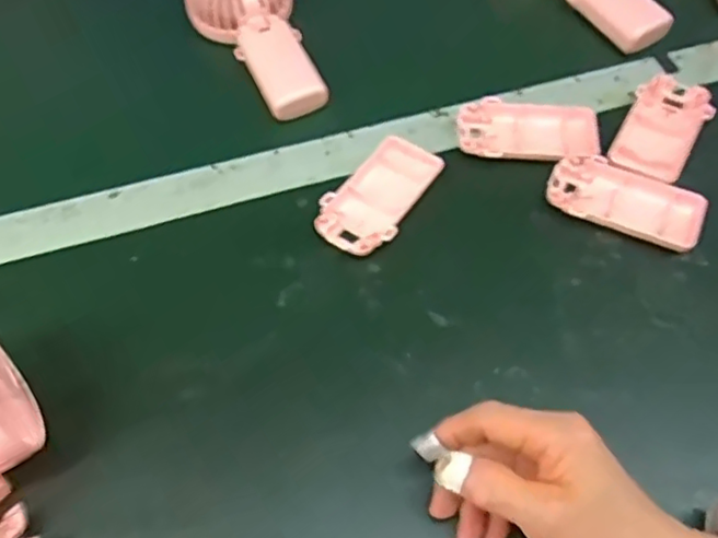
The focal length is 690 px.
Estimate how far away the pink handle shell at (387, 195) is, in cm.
47.3
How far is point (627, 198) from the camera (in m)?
0.458
